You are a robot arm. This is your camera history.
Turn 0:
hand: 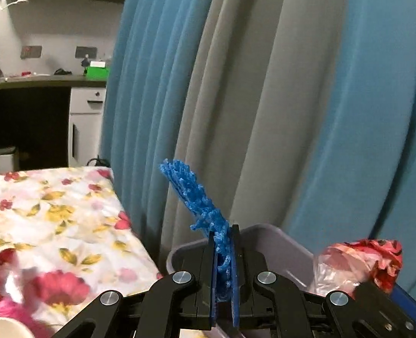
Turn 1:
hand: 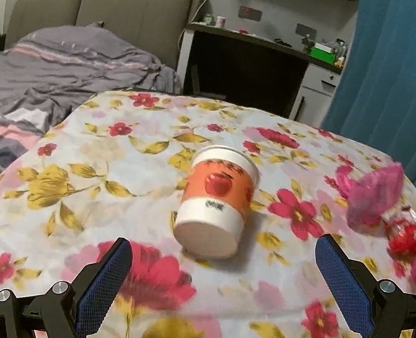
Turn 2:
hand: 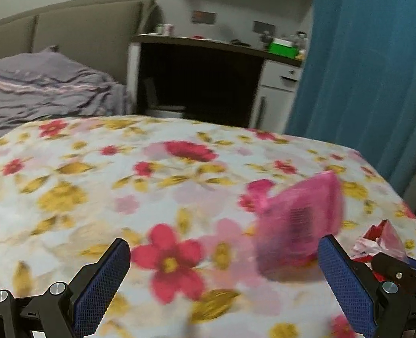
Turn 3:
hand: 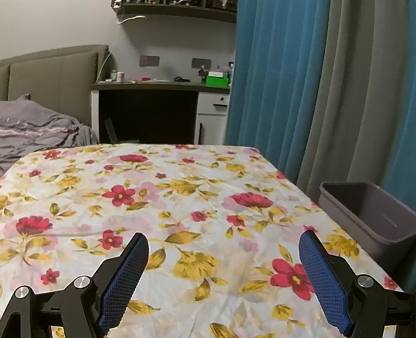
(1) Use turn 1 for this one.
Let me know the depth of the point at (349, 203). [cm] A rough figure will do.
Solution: Its depth is about 26cm.
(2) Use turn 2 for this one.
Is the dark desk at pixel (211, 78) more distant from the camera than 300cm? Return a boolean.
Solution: false
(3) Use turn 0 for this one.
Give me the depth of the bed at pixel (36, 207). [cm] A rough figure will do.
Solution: Depth: 36cm.
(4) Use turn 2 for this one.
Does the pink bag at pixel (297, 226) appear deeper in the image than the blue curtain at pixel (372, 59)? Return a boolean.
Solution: false
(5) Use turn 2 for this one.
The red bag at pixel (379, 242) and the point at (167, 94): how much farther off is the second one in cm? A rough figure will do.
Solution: About 132cm further away.
